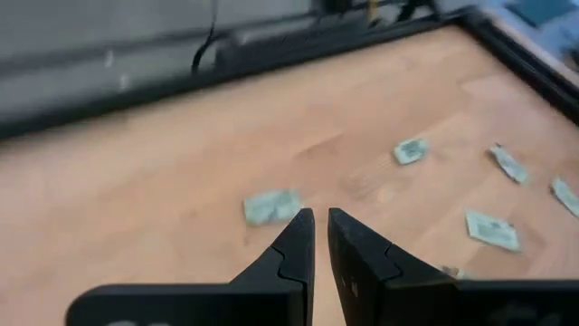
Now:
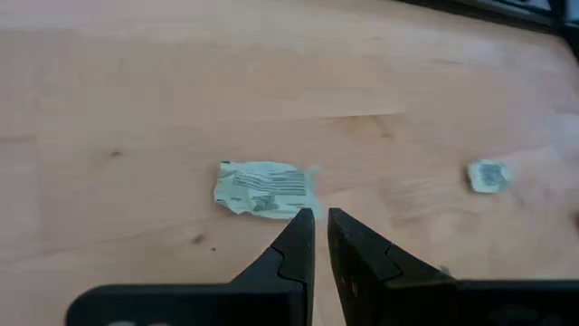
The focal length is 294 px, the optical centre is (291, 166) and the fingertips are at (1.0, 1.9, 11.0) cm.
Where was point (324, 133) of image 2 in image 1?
[294, 165]
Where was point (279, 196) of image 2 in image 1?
[279, 209]
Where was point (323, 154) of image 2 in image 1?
[297, 177]
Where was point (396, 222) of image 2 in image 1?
[354, 200]
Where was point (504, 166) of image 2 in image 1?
[421, 139]
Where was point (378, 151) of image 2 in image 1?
[331, 163]
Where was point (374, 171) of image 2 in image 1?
[331, 176]
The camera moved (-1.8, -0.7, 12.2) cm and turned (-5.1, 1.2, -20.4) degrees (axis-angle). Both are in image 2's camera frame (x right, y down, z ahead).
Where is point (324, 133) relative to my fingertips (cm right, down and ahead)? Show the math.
Match in image 1: (294, 165)
Lens distortion: small
Without the rotation = (294, 165) rotated by (5.1, -1.2, 20.4) degrees = (293, 139)
Disparity in x = 293 - 324 = -31 px
Pixels from centre = 293 - 291 = 2 px
Depth = (focal length * move right - pixels from centre * move ahead) / disparity = (294 * (-1.8) - 2 * 12.2) / (-31) = (-529.2 - 24.4) / (-31) = -553.6 / (-31) = 17.9 cm
Right of the camera = (x - centre x) * depth / focal length = (324 - 291) * 17.9 / 294 = 2.0 cm
Down from the camera = (y - centre y) * depth / focal length = (133 - 166) * 17.9 / 294 = -2.0 cm
Offset = (right, down, depth) - fingertips = (2.0, -2.0, 17.9) - (1.0, 1.9, 11.0) = (1.0, -3.9, 6.9) cm
Between the fingers? no
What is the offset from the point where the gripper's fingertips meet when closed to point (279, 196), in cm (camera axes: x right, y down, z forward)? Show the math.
Match in image 1: (279, 209)
Lens distortion: small
Without the rotation = (279, 209) rotated by (5.1, -1.2, 20.4) degrees = (264, 175)
Disparity in y = 175 - 196 = -21 px
Pixels from centre = 175 - 166 = 9 px
Depth = (focal length * move down - pixels from centre * move ahead) / disparity = (294 * (-0.7) - 9 * 12.2) / (-21) = (-205.8 - 109.8) / (-21) = -315.6 / (-21) = 15.0 cm
Right of the camera = (x - centre x) * depth / focal length = (279 - 291) * 15.0 / 294 = -0.6 cm
Down from the camera = (y - centre y) * depth / focal length = (196 - 166) * 15.0 / 294 = 1.5 cm
Offset = (right, down, depth) - fingertips = (-0.6, 1.5, 15.0) - (1.0, 1.9, 11.0) = (-1.6, -0.4, 4.0) cm
Between the fingers? no
